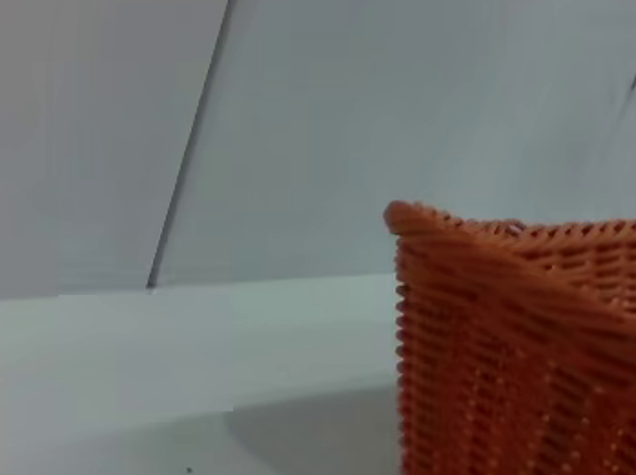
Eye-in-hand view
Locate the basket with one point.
[609, 414]
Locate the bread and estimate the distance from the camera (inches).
No bread in view, so I can't say.
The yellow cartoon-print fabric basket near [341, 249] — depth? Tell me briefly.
I can't answer that: there isn't a yellow cartoon-print fabric basket in the photo.
